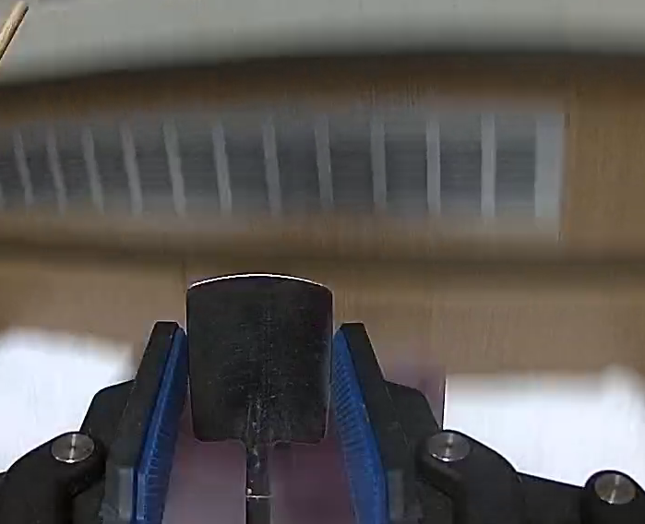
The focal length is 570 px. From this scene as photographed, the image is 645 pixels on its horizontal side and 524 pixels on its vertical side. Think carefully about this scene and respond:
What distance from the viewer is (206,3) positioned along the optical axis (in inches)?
12.70

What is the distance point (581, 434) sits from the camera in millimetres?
392

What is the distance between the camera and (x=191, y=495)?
305 mm

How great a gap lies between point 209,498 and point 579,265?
302 mm

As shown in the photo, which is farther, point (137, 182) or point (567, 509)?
point (137, 182)

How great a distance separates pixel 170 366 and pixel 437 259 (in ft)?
1.084

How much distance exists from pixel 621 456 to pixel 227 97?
0.391 meters

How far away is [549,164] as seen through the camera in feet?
1.183

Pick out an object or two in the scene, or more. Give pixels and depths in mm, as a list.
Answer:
- long grey tabletop (354,11): 312 mm
- small black shovel-shaped utensil (259,362): 122 mm
- white sheet (539,445): 389 mm

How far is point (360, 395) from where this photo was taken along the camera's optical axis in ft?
0.328

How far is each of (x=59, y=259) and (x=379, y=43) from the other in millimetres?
347

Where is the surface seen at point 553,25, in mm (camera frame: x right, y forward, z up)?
(139, 294, 133)

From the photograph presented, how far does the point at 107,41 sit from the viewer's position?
0.346m

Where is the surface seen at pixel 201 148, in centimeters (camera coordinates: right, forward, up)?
(-8.7, 40.0, 8.2)

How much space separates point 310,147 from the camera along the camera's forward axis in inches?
15.17

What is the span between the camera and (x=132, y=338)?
508mm

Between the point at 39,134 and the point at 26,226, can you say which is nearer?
the point at 39,134

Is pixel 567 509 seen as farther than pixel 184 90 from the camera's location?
No
